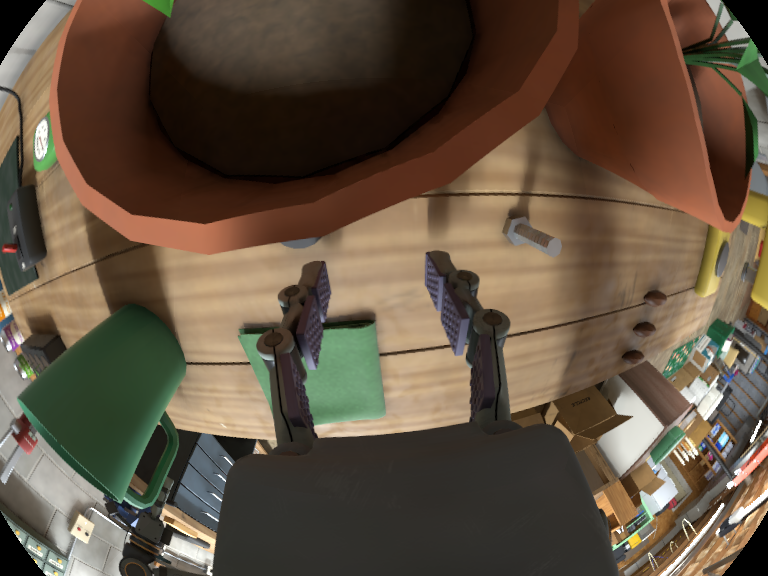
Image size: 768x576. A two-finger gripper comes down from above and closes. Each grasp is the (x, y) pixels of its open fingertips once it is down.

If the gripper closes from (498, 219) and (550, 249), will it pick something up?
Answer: Yes

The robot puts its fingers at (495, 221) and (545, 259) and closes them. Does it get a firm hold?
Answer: Yes

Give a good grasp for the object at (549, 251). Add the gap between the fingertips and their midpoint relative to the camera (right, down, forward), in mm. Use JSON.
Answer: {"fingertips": [[504, 206], [546, 258]], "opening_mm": 53, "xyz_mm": [95, -36, 158]}

